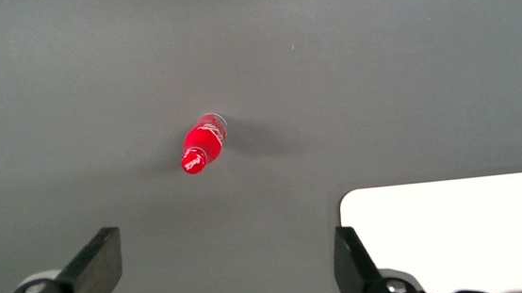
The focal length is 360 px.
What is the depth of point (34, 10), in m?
0.566
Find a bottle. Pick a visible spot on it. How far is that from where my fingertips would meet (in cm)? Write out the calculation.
Where the fingertips would meet: pixel (223, 233), depth ~ 15.5 cm
Bottle: pixel (203, 141), depth ~ 45.9 cm
Forward = object depth - fingertip depth = 45.9 - 15.5 = 30.4 cm
Right of the fingertips ~ -4.5 cm
Down from the fingertips ~ -1.2 cm
Distance = sqrt(forward**2 + right**2 + down**2) = sqrt(30.4**2 + (-4.5)**2 + (-1.2)**2) = 30.8 cm
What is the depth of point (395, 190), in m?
0.611
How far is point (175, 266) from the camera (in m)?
0.632
